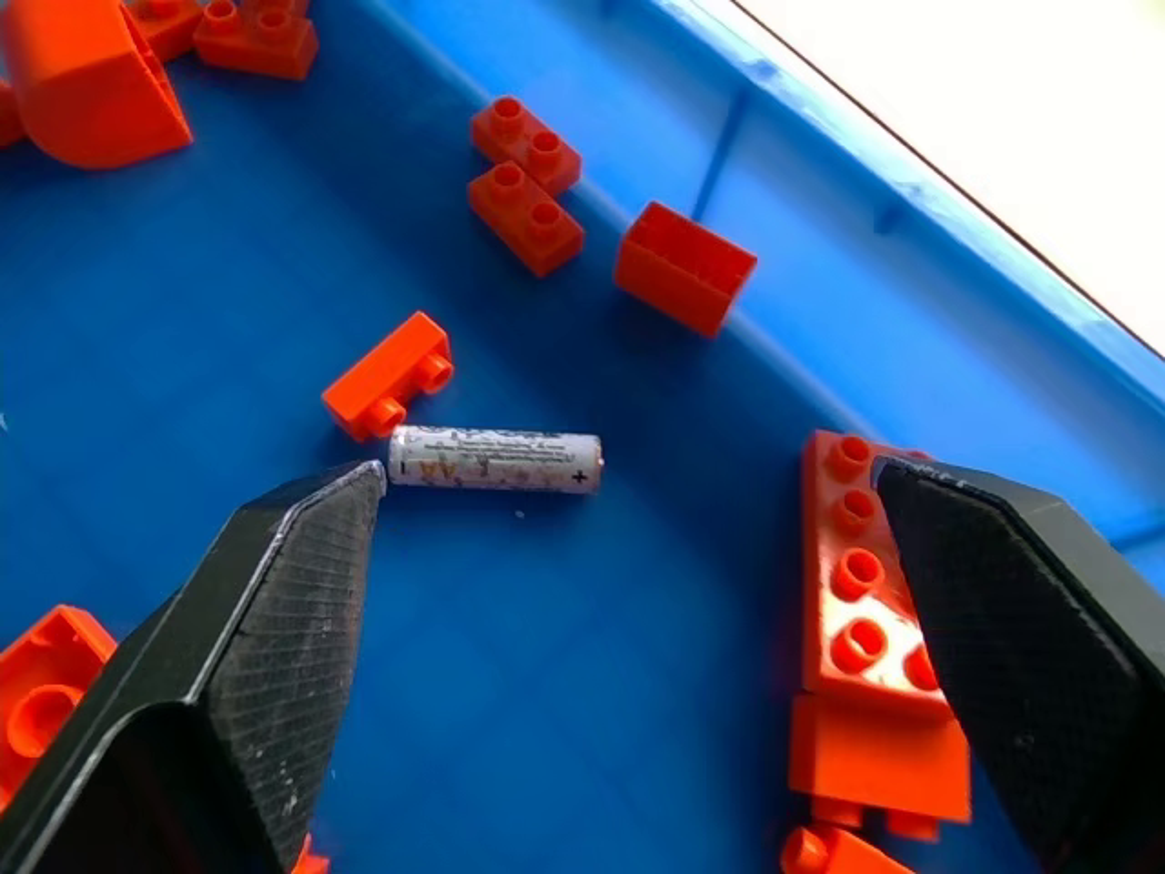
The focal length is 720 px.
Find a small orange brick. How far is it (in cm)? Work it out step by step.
Location: (386, 377)
Edge pixels: (341, 425), (446, 333)
Span in the image = √((446 − 341)² + (425 − 333)²) = 140 px
Real span ≈ 3.1 cm
Depth = focal length × real span ÷ span in the image = 720 × 3.1 ÷ 140 = 15.9 cm
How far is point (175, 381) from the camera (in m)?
0.17
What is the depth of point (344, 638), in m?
0.08
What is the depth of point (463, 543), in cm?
15.9
